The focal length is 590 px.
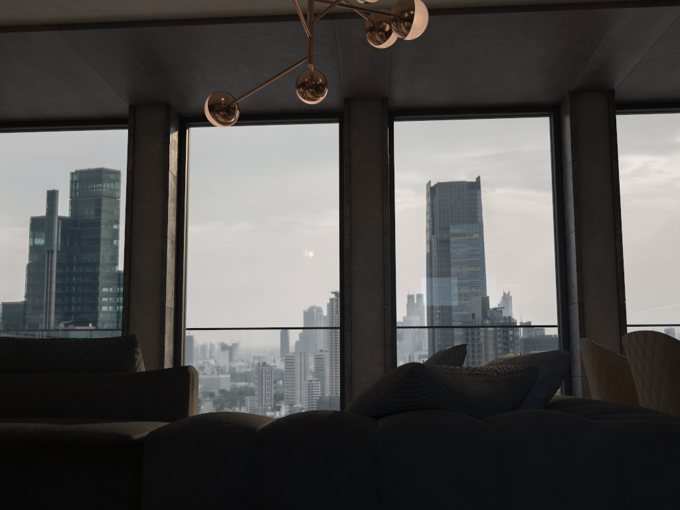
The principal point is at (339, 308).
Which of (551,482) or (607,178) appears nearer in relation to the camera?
(551,482)

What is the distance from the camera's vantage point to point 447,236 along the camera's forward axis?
522cm

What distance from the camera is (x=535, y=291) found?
5.12 m

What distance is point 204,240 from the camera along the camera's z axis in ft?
17.6

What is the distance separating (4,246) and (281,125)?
9.21ft

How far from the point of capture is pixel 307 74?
131 inches

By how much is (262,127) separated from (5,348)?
4418 mm

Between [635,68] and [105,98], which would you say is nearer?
[635,68]

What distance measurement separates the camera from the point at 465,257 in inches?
204

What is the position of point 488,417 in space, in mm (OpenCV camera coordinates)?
(303, 221, 1196)

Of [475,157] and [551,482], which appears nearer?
[551,482]

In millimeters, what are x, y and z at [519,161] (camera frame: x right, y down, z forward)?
(1607, -1315, 5245)

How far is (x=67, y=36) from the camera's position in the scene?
4.12 meters

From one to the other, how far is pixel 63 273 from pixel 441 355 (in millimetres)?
4284

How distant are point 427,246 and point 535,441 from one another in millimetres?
4306

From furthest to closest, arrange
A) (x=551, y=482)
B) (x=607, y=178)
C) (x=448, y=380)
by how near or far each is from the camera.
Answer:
(x=607, y=178)
(x=448, y=380)
(x=551, y=482)

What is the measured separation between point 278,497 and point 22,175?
18.3 ft

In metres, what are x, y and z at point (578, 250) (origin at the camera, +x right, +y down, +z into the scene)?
(1.97, -0.48, 4.84)

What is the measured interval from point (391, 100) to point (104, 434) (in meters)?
4.65

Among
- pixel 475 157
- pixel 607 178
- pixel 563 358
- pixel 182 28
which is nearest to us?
pixel 563 358

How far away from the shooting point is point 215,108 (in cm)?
317

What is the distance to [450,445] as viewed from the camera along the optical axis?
1.02 metres

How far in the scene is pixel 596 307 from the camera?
482 cm
